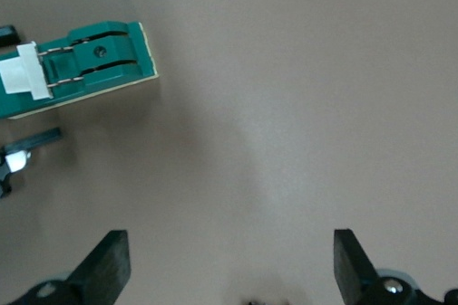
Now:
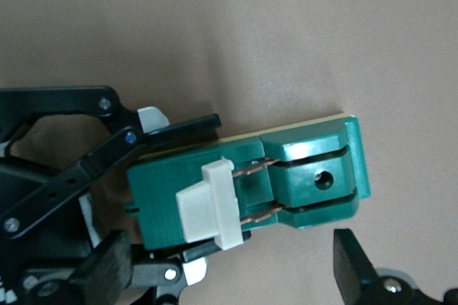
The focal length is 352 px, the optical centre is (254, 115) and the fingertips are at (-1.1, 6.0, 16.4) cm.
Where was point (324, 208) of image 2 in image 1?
[102, 69]
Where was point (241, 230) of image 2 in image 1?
[47, 87]
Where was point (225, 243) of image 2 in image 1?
[35, 96]
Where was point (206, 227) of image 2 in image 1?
[21, 85]
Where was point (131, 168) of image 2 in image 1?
out of view
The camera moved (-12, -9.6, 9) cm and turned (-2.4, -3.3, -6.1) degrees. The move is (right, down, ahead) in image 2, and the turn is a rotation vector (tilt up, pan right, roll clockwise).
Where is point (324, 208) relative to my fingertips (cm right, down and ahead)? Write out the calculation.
Match in image 1: (102, 69)
Lens distortion: small
With the camera's turn undone = (102, 69) rotated by (2.4, 3.3, 6.1) degrees = (131, 41)
Disparity in x = 131 − 324 = -193 px
Pixels from centre = 131 − 254 = -123 px
Depth = (focal length × move right − pixels from centre × move ahead) ÷ disparity = (352 × (-12) − (-123) × 9) ÷ (-193) = (-4224 − (-1107)) ÷ (-193) = -3117 ÷ (-193) = 16.2 cm
Right of the camera = (x − centre x) × depth ÷ focal length = (324 − 254) × 16.2 ÷ 352 = 3.2 cm
Down from the camera = (y − centre y) × depth ÷ focal length = (208 − 115) × 16.2 ÷ 352 = 4.3 cm
Offset = (right, down, depth) − fingertips = (3.2, 4.3, 16.2) − (-1.1, 6.0, 16.4) = (4.3, -1.7, -0.2) cm
Between the fingers? maybe
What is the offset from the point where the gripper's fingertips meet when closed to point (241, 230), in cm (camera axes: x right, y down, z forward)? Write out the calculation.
Match in image 1: (47, 87)
Lens distortion: small
With the camera's turn undone = (47, 87) rotated by (2.4, 3.3, 6.1) degrees = (77, 53)
Disparity in y = 53 − 230 = -177 px
Pixels from centre = 53 − 115 = -62 px
Depth = (focal length × move down − pixels from centre × move ahead) ÷ disparity = (352 × (-9.6) − (-62) × 9) ÷ (-177) = (-3379.2 − (-558)) ÷ (-177) = -2821.2 ÷ (-177) = 15.9 cm
Right of the camera = (x − centre x) × depth ÷ focal length = (241 − 254) × 15.9 ÷ 352 = -0.6 cm
Down from the camera = (y − centre y) × depth ÷ focal length = (230 − 115) × 15.9 ÷ 352 = 5.2 cm
Offset = (right, down, depth) − fingertips = (-0.6, 5.2, 15.9) − (-1.1, 6.0, 16.4) = (0.5, -0.8, -0.5) cm
Between the fingers? yes
